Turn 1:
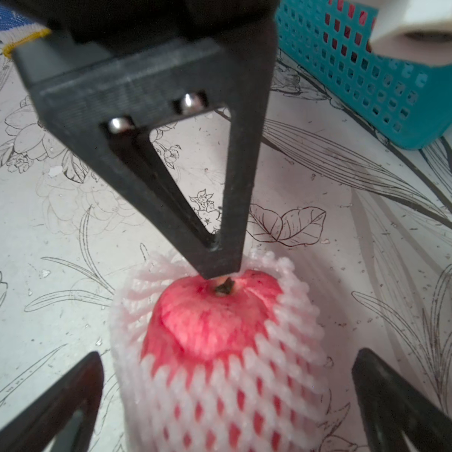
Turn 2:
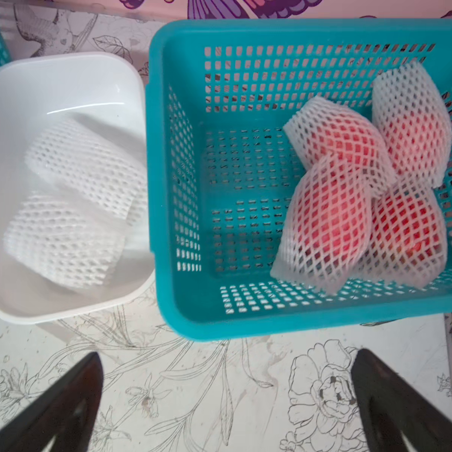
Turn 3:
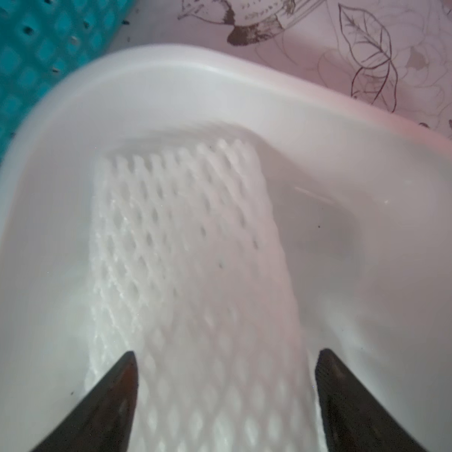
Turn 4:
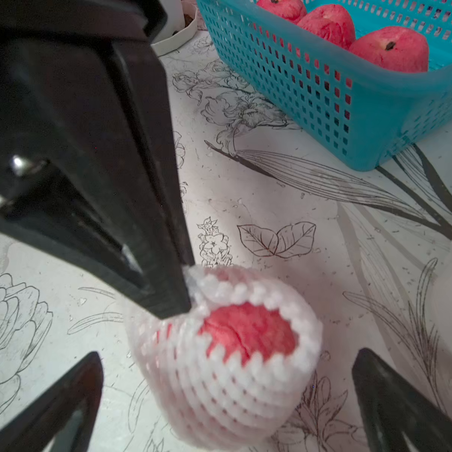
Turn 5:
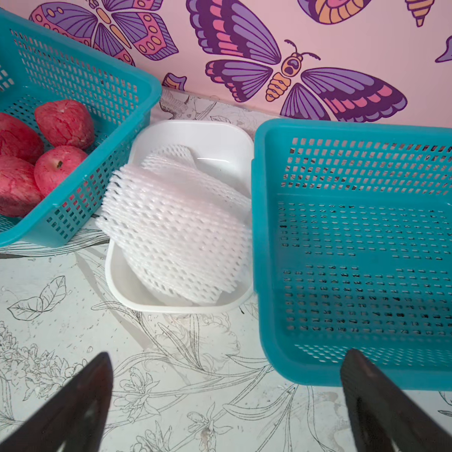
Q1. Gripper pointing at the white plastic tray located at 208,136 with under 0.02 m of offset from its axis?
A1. No

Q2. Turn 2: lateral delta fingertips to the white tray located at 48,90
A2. 0.208 m to the left

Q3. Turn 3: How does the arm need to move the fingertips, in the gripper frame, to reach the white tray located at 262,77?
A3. 0.010 m to the right, 0.090 m up, 0.025 m forward

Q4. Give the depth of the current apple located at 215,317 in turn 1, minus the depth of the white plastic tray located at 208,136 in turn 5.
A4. -0.275 m

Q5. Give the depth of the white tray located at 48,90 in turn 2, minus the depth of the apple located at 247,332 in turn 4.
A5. 0.208 m

